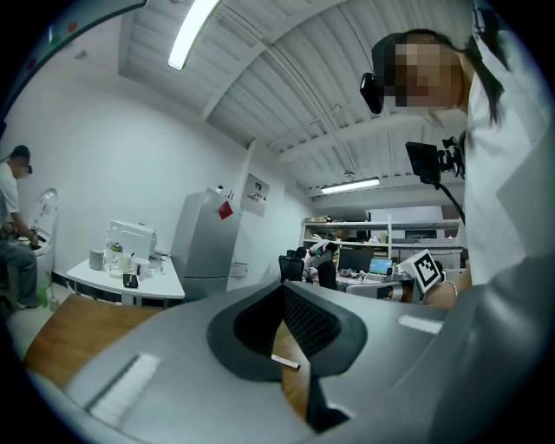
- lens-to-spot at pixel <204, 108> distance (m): 1.52
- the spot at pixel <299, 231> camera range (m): 3.34
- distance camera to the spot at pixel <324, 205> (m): 3.76
